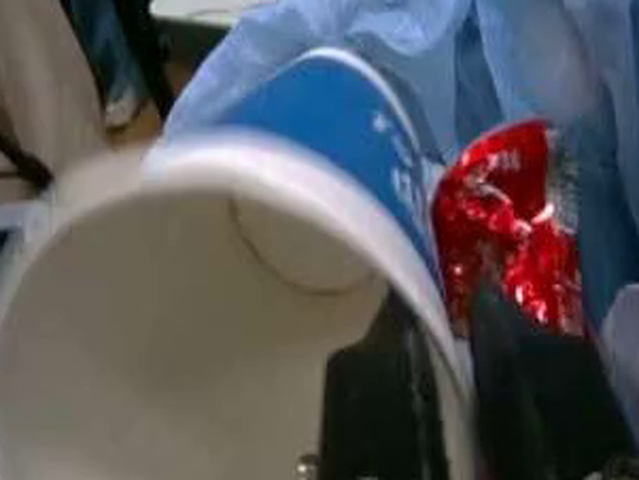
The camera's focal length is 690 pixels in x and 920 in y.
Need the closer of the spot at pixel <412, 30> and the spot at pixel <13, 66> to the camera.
the spot at pixel <412, 30>
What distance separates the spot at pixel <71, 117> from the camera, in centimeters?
about 141.8cm
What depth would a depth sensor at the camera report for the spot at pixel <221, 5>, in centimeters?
about 66.2cm
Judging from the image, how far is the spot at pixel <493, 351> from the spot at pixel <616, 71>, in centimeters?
about 10.8cm
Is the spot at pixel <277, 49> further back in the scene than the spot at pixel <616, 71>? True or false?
true
